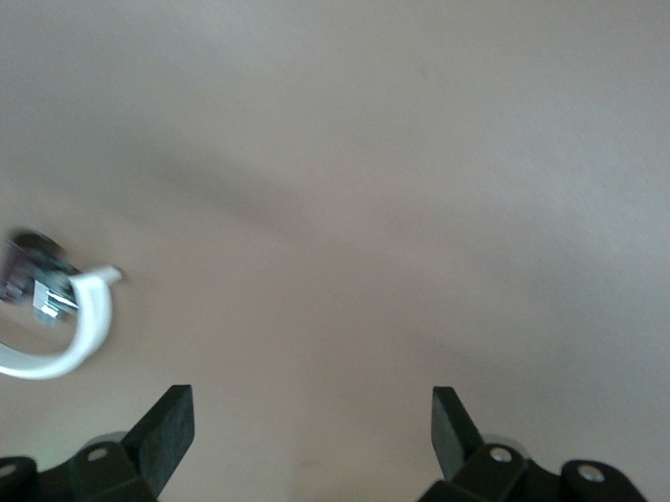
> What's the lateral misalignment of the white curved clip relative to the jaws in cm? Answer in a sentence.
The left-right offset of the white curved clip with respect to the end effector is 20.1 centimeters left.
> Please tell me how far I should go up or down in the tool frame to center on the white curved clip. I need it in cm. Answer in a sentence.
The gripper's vertical error to the white curved clip, expressed in its own frame, is 2.1 centimeters up.
> After a 30 centimeters push forward along its pointing axis, is the end effector still shy of the white curved clip?
no
